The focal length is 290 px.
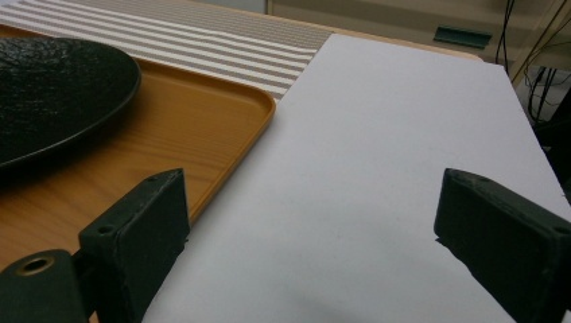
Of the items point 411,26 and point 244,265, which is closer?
point 244,265

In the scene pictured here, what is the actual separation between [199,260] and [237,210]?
0.037m

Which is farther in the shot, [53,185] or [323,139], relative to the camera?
[323,139]

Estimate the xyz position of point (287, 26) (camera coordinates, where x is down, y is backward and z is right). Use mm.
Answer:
(-204, -441, 4)

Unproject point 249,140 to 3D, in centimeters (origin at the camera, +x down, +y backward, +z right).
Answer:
(-1.4, -20.6, -2.5)

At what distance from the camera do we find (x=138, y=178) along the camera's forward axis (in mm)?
184

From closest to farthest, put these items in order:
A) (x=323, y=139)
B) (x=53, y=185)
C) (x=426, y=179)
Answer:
(x=53, y=185) < (x=426, y=179) < (x=323, y=139)

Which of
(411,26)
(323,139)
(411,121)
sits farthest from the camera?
(411,26)

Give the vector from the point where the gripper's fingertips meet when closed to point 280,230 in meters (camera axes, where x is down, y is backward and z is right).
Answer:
(0.033, -0.054, -0.011)

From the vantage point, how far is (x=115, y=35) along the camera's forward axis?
363 mm

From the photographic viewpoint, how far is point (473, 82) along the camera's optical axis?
1.110ft

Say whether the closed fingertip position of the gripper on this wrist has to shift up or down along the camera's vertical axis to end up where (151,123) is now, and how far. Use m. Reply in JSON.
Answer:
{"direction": "up", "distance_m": 0.036}

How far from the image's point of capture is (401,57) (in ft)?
1.242

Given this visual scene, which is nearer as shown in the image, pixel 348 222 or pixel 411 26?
pixel 348 222

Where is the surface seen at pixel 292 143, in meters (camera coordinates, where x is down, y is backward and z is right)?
(-0.014, -0.229, 0.006)

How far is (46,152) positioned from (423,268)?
22.4 cm

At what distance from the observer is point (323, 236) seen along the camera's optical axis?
0.166 metres

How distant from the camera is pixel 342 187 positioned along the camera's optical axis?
0.197 metres

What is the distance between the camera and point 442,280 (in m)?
0.151

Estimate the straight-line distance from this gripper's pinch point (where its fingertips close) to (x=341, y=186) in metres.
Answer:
0.091

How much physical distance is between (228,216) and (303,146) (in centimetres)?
8.5

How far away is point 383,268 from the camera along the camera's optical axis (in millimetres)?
153

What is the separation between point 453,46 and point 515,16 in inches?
8.82

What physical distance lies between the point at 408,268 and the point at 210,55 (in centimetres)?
29.8

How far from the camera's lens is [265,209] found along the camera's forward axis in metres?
0.178

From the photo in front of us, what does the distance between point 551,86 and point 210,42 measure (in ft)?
5.243

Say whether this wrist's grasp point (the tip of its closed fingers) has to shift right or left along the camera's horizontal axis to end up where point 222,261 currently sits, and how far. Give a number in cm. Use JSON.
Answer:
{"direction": "left", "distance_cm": 4.1}
